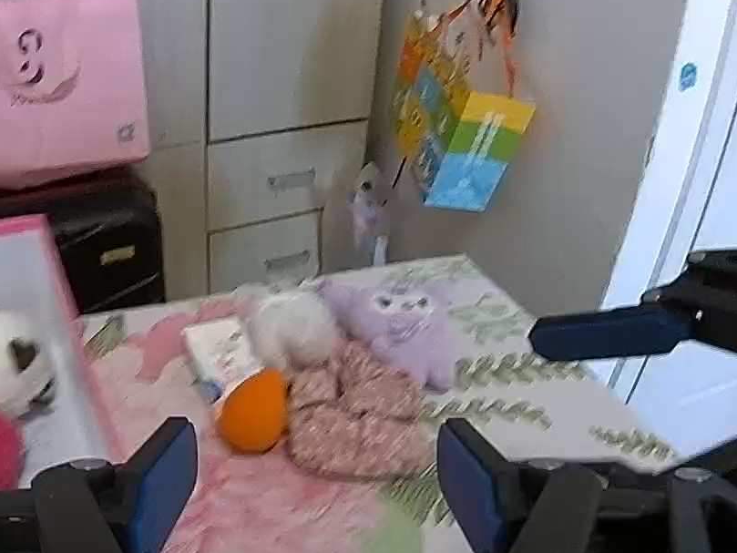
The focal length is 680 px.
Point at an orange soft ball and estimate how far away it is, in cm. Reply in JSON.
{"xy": [254, 412], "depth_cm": 39.8}
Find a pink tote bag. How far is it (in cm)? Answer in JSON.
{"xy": [36, 87], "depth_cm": 86.5}
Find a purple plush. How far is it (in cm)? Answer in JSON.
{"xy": [401, 325], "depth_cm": 48.1}
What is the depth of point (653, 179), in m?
0.755
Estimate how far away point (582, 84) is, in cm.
81.2
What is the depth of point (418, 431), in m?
0.425
